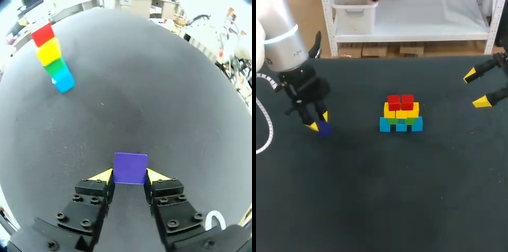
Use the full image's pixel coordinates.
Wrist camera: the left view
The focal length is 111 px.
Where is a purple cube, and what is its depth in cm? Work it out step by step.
Position in the image: (130, 168)
Edge pixels: (113, 167), (146, 170)
Apparent size = sqrt((146 - 113)^2 + (170 - 167)^2) = 33 px
Real size: about 3.0 cm
Distance from the camera = focal length * real size / apparent size = 111 * 3.0 / 33 = 10.1 cm
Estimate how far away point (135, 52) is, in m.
0.191
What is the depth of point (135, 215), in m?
0.115
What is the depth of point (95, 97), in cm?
16.0
